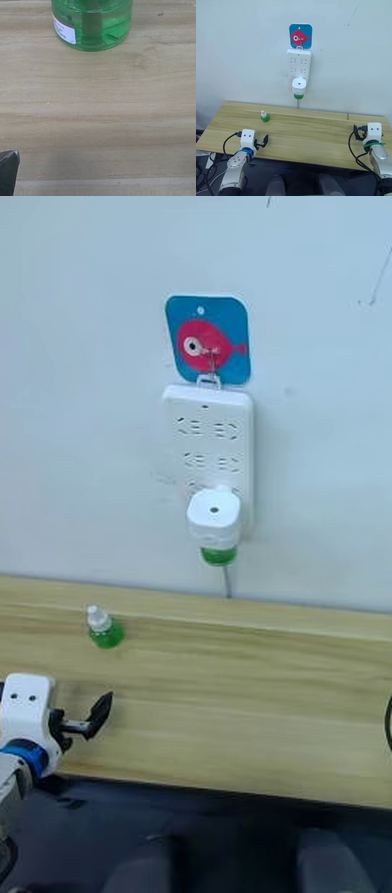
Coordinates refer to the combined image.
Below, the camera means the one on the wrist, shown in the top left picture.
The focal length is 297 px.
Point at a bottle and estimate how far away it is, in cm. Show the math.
Location: (92, 2)
Opposite edges: (51, 4), (132, 4)
Apparent size = 132 − 51 = 81 px
Actual size ≈ 4.0 cm
Depth = focal length × actual size ÷ apparent size = 297 × 4.0 ÷ 81 = 14.7 cm
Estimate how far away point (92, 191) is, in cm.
12.3
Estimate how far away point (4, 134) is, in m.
0.14
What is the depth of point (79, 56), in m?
0.16
